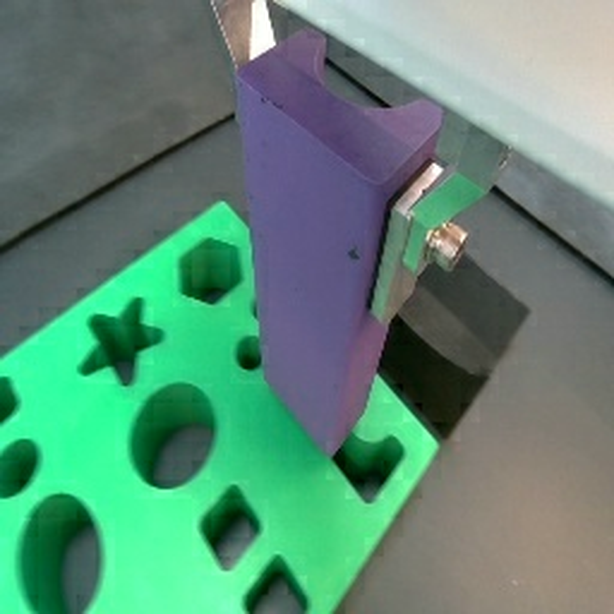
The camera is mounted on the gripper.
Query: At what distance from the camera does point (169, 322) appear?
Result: Somewhere near 262 mm.
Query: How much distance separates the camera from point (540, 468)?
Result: Point (540, 468) sits about 280 mm away.
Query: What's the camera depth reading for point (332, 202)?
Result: Its depth is about 113 mm.
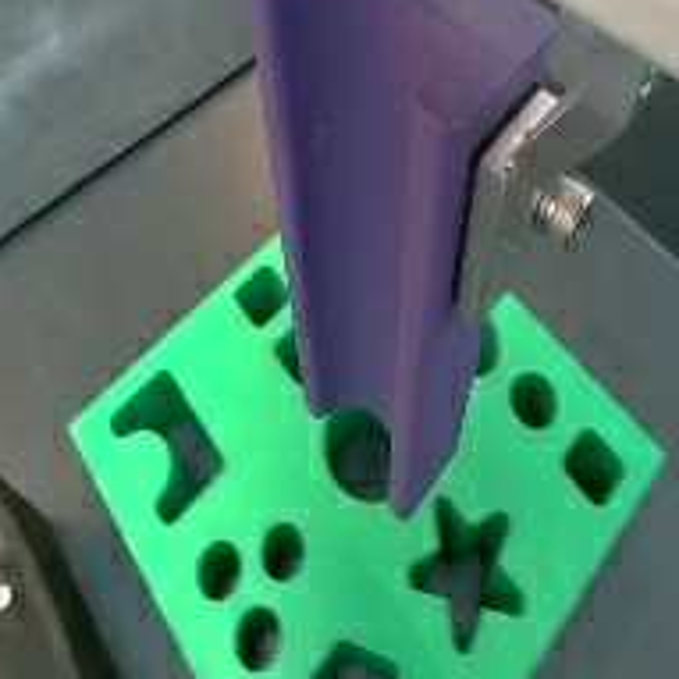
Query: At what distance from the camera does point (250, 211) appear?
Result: Somewhere near 420 mm.
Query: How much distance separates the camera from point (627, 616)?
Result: Point (627, 616) sits about 298 mm away.
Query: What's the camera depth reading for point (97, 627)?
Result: Its depth is about 311 mm.
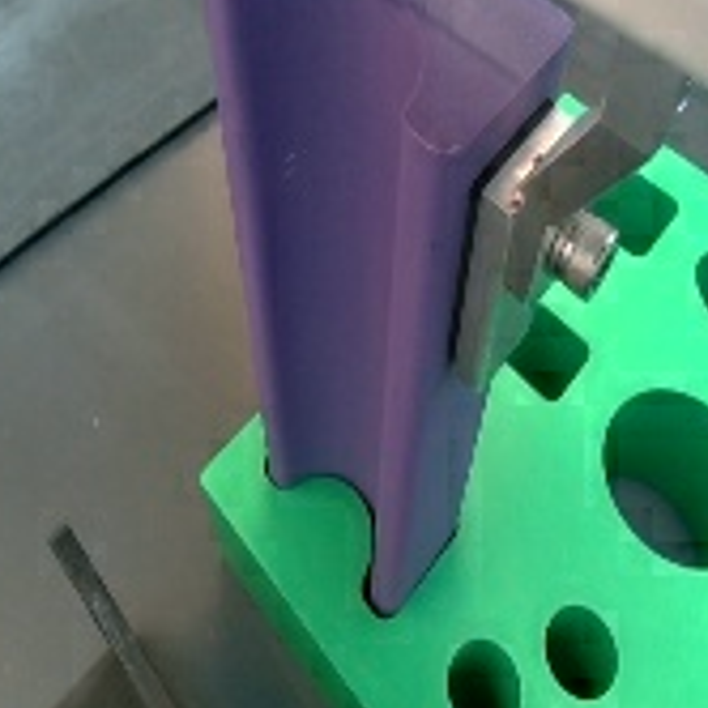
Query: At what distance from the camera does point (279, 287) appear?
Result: Somewhere near 167 mm.
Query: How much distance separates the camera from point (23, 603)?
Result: Point (23, 603) sits about 255 mm away.
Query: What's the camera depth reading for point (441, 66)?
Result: Its depth is about 109 mm.
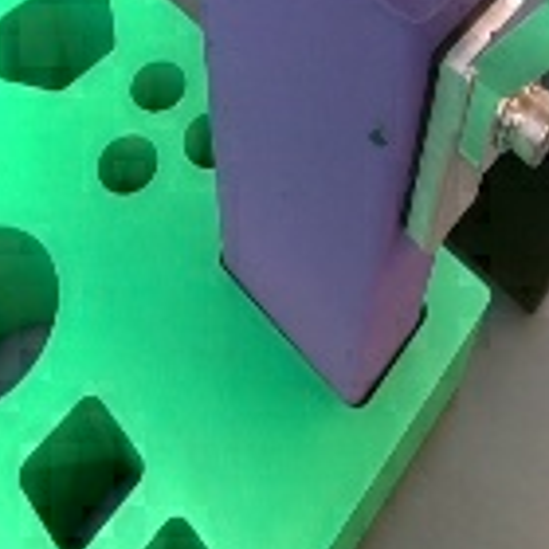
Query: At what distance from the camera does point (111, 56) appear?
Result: Somewhere near 239 mm.
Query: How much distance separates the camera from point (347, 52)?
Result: Point (347, 52) sits about 110 mm away.
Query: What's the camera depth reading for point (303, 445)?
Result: Its depth is about 171 mm.
